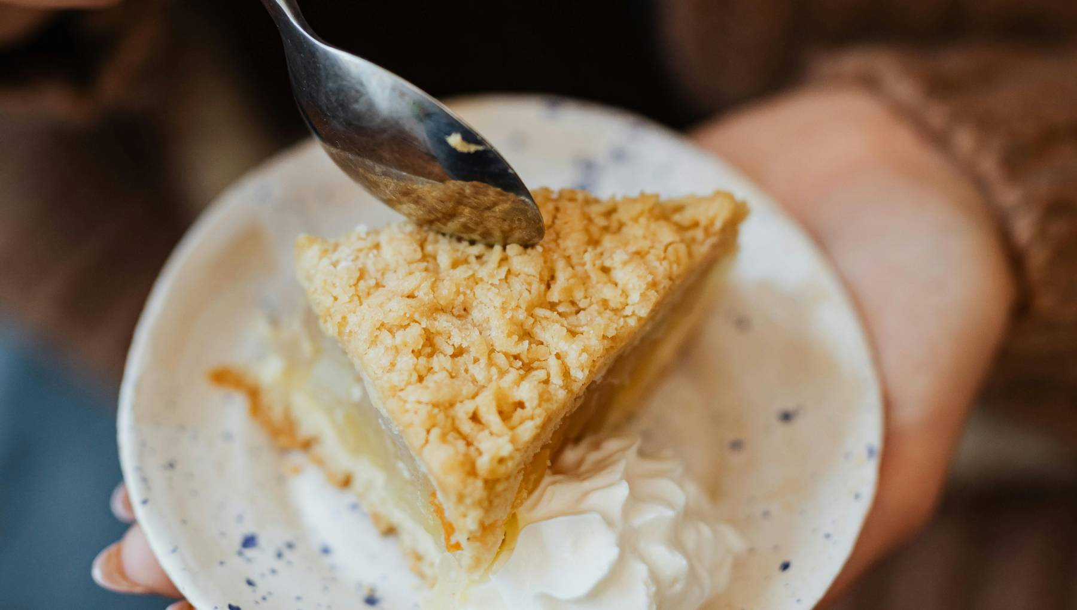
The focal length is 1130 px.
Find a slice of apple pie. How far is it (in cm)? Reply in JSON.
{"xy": [495, 354], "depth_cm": 22.4}
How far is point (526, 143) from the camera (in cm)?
30.6
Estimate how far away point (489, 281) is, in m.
0.23
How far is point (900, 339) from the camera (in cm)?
27.5
